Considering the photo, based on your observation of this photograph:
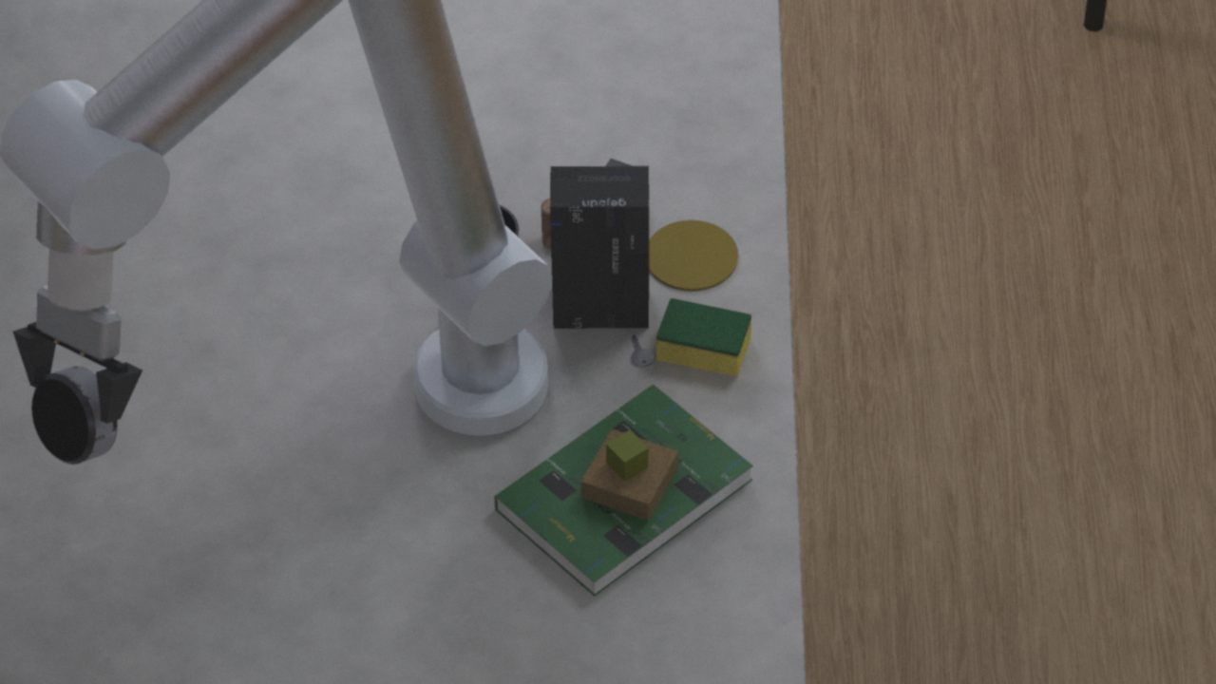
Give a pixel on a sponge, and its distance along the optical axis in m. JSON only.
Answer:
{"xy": [703, 336], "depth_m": 3.478}

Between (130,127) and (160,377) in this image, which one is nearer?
(130,127)

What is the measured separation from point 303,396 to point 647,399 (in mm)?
354

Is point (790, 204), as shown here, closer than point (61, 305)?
No

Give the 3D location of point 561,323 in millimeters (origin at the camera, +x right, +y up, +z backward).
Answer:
(-48, 19, -3531)

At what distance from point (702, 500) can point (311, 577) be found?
39.2 centimetres

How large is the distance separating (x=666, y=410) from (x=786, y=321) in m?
0.190

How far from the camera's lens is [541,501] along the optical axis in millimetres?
3357

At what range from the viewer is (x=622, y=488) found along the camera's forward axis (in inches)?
131.19

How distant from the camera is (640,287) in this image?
348.9cm

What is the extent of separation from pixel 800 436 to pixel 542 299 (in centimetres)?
98.8

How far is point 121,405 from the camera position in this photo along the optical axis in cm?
303.5

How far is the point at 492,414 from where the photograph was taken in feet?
11.215

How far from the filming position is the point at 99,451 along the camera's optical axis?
306.4cm

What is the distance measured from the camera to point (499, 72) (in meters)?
3.791

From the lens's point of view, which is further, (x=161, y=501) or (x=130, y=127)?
(x=161, y=501)

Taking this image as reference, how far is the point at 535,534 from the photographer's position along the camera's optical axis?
334.1 cm

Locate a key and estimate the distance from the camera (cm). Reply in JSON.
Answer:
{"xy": [641, 354], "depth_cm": 350.9}

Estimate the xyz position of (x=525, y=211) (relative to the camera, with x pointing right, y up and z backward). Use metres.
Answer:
(-0.088, 0.140, -3.650)
